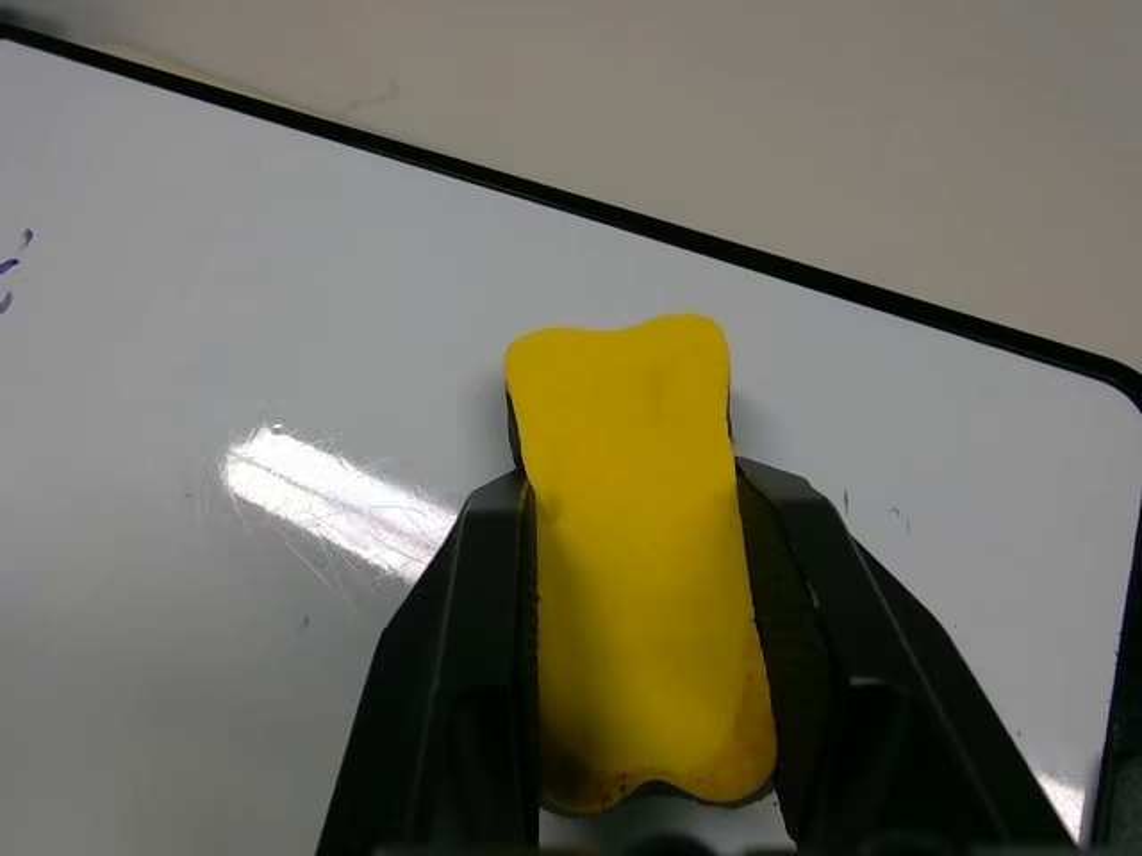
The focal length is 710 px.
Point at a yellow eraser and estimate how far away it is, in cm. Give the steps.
Location: (634, 535)
Endpoints: (621, 329), (661, 782)
Size in the image = √((661 - 621)² + (782 - 329)²) = 455 px
Actual size ≈ 6.1 cm
Depth = focal length × actual size / size in the image = 710 × 6.1 / 455 = 9.5 cm
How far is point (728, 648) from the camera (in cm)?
8.6
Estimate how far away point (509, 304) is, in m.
0.137
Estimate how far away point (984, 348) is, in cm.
12.8
